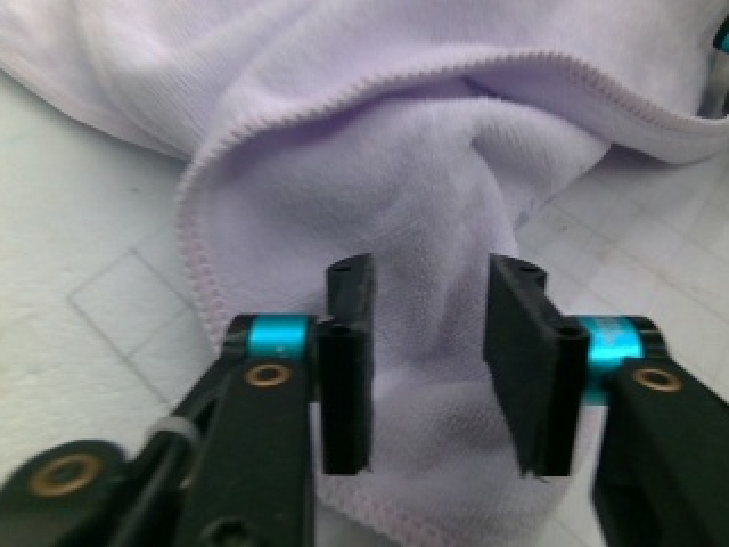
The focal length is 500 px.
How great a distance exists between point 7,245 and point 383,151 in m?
0.106

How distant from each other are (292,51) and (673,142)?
0.407ft

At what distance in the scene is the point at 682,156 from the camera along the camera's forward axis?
16.1 centimetres

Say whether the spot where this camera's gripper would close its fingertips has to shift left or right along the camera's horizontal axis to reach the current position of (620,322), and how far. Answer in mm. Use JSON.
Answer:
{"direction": "right", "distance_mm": 29}

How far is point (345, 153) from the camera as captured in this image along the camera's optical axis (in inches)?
4.12

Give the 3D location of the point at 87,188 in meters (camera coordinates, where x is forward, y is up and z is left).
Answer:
(0.145, 0.025, 0.080)

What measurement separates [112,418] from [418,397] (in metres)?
0.071

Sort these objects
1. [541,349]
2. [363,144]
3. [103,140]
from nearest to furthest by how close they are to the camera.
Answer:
1. [541,349]
2. [363,144]
3. [103,140]

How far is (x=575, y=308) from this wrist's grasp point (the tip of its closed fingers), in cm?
5.2

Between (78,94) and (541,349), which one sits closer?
(541,349)

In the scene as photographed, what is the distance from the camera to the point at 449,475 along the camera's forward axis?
0.095 m

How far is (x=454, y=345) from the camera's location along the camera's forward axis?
111 millimetres

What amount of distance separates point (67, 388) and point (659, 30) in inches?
7.88

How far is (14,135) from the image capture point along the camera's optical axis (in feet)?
0.502

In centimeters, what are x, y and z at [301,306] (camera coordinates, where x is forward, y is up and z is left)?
(11.4, -0.8, 1.4)

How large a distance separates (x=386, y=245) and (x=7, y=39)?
0.504ft

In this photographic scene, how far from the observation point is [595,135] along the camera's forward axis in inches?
5.49

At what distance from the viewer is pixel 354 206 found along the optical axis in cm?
10.9

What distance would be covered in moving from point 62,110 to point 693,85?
8.34 inches

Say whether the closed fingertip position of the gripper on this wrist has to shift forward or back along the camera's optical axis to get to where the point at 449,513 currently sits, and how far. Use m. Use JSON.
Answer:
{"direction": "back", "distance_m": 0.022}

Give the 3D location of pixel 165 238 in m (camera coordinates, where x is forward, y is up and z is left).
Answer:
(0.139, 0.010, 0.055)

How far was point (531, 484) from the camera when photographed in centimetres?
9.3

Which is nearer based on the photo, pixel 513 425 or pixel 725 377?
pixel 513 425

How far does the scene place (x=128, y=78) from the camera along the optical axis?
12.3cm

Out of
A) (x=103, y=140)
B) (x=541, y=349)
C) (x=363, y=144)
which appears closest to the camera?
(x=541, y=349)

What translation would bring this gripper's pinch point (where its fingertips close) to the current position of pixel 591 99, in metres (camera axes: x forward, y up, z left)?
(0.008, 0.051, -0.043)

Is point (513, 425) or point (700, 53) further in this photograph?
point (700, 53)
